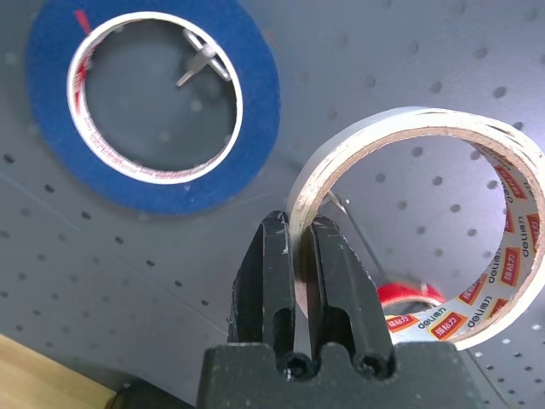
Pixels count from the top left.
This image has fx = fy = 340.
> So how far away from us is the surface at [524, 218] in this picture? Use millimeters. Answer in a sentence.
The surface at [524, 218] sits 123 mm from the camera.
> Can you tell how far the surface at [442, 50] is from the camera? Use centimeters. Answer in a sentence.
The surface at [442, 50] sits 16.4 cm from the camera.
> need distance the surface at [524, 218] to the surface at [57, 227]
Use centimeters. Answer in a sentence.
Between the surface at [524, 218] and the surface at [57, 227], the distance is 23.9 cm.
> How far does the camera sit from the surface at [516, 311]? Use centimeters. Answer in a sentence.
The surface at [516, 311] lies at roughly 12.6 cm from the camera.
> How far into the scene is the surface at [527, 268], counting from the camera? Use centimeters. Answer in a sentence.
Seen from the camera, the surface at [527, 268] lies at a depth of 12.4 cm.
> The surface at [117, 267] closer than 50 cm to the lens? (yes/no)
yes
